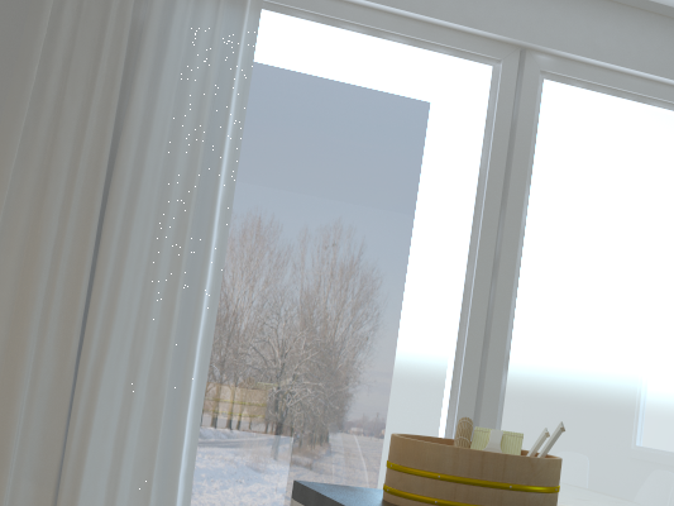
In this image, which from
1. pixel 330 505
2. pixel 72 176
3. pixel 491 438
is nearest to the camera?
pixel 330 505

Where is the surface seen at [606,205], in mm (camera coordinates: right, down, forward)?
(1006, -177, 4125)

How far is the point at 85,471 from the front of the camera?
3.30m

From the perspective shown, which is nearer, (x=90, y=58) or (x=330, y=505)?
(x=330, y=505)

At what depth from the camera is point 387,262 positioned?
12.7 feet

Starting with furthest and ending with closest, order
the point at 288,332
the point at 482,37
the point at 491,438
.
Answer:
the point at 482,37, the point at 288,332, the point at 491,438

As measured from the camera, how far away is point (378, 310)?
151 inches

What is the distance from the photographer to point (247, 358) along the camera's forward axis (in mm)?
3700

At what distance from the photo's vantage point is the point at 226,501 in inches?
144

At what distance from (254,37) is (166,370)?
111 centimetres

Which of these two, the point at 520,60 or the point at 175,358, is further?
the point at 520,60

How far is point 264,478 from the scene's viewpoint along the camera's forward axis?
369cm

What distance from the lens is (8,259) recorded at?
3353 mm

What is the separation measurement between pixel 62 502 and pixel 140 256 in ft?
2.44

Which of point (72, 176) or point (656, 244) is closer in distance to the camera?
point (72, 176)

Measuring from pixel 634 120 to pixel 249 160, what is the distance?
4.92 ft

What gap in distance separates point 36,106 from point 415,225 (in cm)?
132

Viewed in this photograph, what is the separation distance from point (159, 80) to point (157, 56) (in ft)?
0.29

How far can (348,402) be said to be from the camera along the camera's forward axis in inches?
149

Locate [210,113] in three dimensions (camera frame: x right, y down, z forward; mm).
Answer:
(-403, -448, 3595)

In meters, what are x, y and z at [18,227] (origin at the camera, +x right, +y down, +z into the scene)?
(-0.94, -0.08, 3.37)

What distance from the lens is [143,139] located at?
3.47 metres

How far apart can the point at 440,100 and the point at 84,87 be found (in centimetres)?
125
